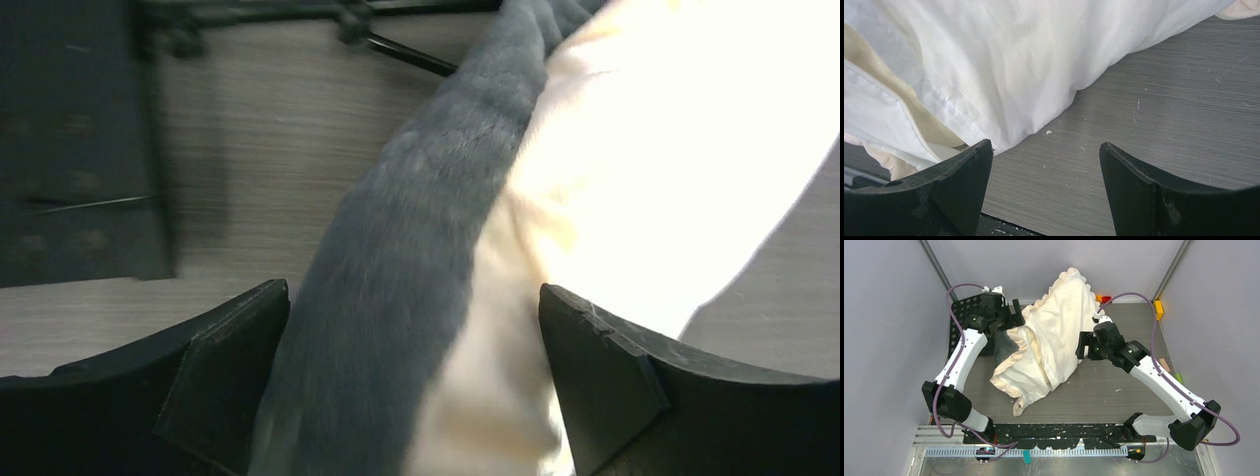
end effector lateral offset to the black perforated plate at 79,149: Left by 236 mm
approach-axis distance from the fingertips to the black perforated plate at 79,149: 158 mm
